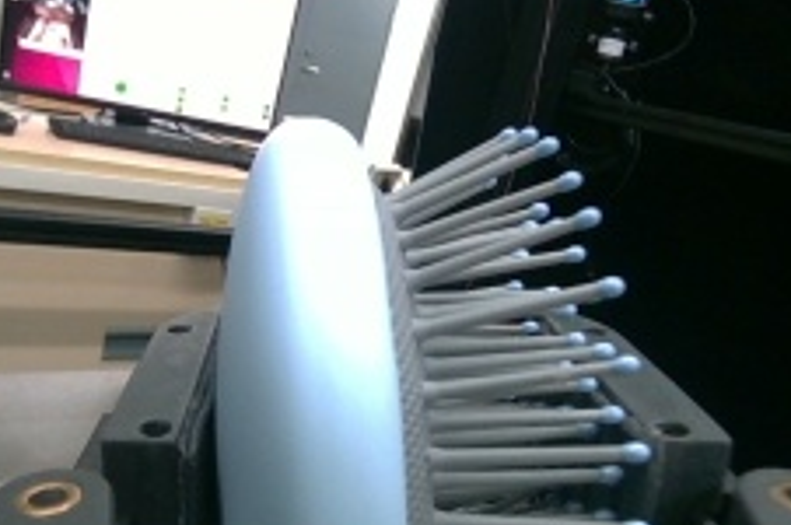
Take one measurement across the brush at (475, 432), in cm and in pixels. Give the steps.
Real span ~ 4.6 cm
Edges: (218, 432), (624, 432)
Span in pixels = 624 - 218 = 406 px
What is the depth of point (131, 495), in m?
0.080
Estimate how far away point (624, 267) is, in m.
1.390
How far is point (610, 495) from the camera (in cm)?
8.5
